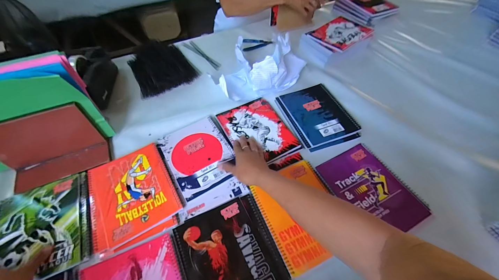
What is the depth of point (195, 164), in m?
0.523
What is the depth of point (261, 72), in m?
0.624
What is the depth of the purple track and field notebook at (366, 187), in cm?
47.5
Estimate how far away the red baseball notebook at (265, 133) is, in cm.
57.4
